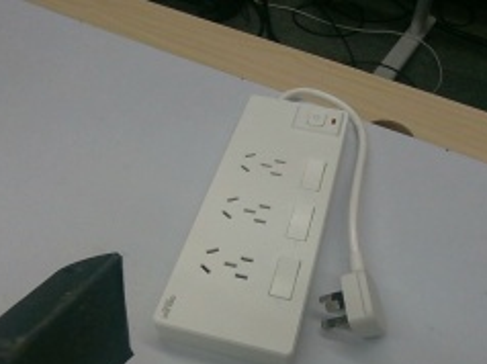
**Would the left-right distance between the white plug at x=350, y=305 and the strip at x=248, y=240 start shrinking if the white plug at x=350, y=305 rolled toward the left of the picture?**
yes

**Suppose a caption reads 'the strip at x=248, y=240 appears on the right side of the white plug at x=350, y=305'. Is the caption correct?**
no

